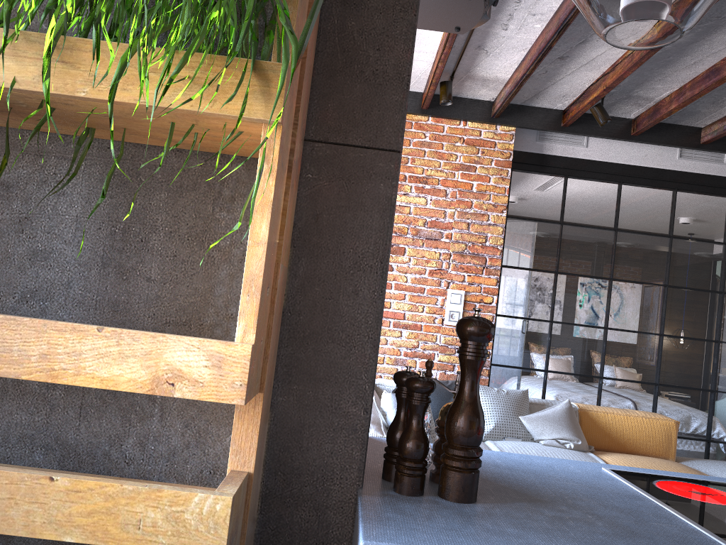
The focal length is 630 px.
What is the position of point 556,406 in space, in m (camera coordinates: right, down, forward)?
(1.26, 0.85, 4.10)

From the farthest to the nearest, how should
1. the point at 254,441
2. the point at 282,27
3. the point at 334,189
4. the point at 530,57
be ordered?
the point at 530,57, the point at 334,189, the point at 254,441, the point at 282,27

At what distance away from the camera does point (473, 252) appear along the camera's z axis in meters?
4.57

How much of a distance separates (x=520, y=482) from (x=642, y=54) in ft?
9.74

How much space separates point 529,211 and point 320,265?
162 inches

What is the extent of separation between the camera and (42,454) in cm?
91

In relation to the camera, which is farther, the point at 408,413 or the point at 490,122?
the point at 490,122

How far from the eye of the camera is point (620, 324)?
477cm

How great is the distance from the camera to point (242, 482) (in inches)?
30.2

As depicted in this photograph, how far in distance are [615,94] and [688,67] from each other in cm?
57

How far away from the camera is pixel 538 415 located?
12.9ft

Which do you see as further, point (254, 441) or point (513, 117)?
point (513, 117)

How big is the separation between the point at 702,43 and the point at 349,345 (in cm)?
333

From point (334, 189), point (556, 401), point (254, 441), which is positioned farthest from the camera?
point (556, 401)

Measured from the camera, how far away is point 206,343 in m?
0.71

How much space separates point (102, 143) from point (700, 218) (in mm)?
4911

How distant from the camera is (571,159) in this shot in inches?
189

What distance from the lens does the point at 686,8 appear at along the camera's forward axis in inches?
43.0

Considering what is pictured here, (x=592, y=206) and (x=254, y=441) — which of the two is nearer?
(x=254, y=441)

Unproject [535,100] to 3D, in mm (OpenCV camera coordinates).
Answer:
(1227, -1251, 4470)

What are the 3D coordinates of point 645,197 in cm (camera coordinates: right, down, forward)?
(217, -61, 483)

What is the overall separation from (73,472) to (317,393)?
36cm

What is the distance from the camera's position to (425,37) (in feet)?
12.1
